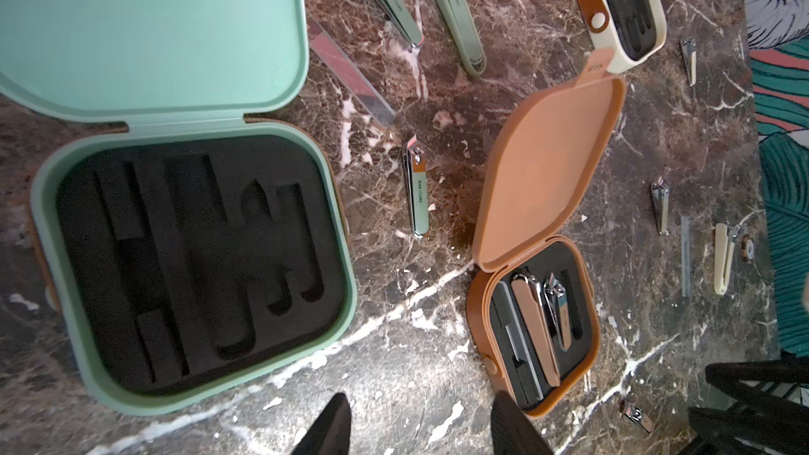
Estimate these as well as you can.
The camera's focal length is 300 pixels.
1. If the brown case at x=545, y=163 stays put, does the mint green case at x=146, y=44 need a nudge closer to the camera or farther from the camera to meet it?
farther
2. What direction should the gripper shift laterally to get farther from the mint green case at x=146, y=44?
right
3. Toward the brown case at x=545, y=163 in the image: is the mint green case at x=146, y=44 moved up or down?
down
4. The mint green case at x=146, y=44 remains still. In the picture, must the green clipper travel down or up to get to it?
up
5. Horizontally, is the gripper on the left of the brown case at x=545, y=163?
yes
